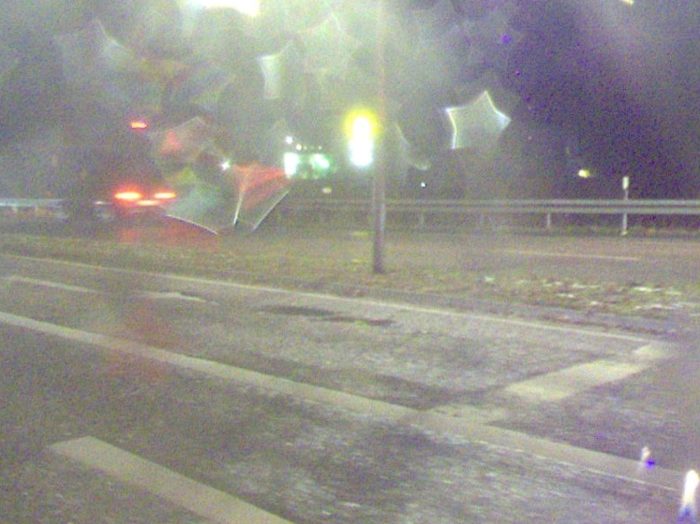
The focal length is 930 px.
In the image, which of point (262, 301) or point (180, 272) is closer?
point (262, 301)

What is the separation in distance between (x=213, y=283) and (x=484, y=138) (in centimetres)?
6650

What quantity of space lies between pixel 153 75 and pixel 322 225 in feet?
24.8

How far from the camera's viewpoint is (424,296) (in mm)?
10097

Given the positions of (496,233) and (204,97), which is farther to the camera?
(204,97)

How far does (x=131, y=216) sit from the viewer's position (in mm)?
28402

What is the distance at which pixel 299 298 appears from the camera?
1102 cm

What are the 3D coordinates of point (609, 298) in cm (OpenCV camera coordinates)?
(246, 37, 870)

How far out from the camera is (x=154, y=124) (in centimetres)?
3334

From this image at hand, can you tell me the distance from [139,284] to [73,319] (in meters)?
3.12

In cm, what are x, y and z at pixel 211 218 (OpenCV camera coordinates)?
(-438, -143, 3207)

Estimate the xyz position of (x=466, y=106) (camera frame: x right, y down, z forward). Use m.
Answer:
(5.53, -7.18, 44.19)

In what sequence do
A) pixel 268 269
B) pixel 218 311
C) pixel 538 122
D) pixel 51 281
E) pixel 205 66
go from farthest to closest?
pixel 538 122 > pixel 205 66 > pixel 51 281 > pixel 268 269 > pixel 218 311

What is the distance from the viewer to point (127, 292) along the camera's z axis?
39.9 feet

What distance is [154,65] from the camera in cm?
3301

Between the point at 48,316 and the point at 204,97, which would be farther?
the point at 204,97

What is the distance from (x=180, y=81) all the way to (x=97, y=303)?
23041mm

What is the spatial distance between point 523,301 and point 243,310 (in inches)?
120

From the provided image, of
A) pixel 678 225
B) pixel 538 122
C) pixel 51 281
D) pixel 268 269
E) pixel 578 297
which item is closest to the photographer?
pixel 578 297

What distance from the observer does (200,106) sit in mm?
33640

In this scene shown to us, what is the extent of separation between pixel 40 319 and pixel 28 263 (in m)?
7.11

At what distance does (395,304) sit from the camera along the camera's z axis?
33.1ft

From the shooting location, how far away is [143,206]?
28.0m
